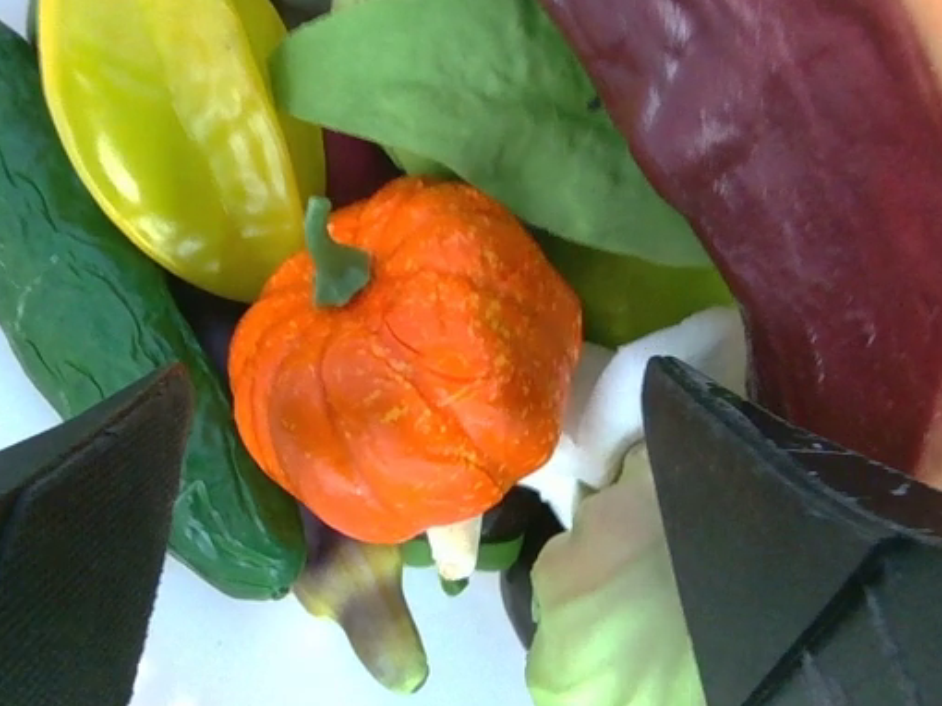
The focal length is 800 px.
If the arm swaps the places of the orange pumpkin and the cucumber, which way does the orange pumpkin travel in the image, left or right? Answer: left
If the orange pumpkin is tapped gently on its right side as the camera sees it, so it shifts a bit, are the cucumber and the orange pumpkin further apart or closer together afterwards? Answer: closer together
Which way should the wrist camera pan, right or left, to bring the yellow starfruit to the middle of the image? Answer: left
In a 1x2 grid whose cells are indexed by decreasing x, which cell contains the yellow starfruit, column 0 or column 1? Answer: column 1
